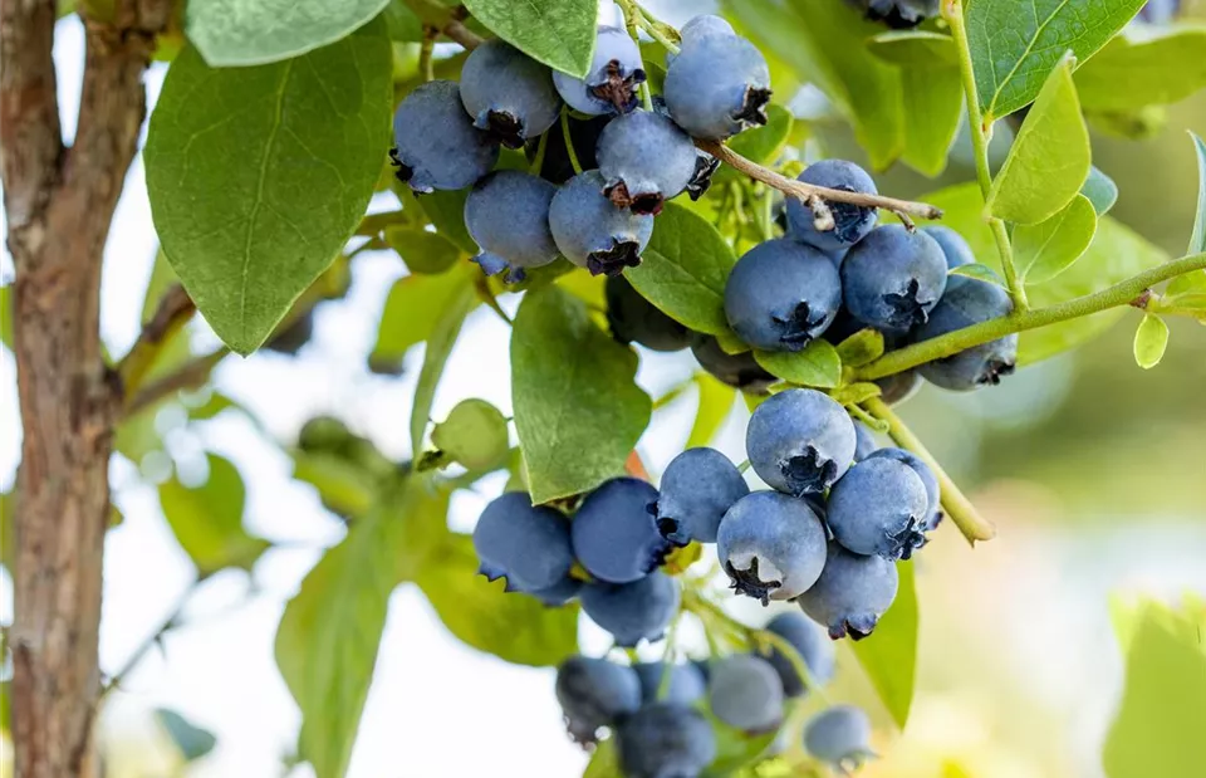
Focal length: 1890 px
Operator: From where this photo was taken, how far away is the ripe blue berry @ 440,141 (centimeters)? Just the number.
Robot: 26.2
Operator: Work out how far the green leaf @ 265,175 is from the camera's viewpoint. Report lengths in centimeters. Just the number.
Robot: 27.9
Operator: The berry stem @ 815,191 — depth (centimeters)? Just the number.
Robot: 26.1
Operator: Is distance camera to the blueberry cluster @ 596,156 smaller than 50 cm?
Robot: Yes
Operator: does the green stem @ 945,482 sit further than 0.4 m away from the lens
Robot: No
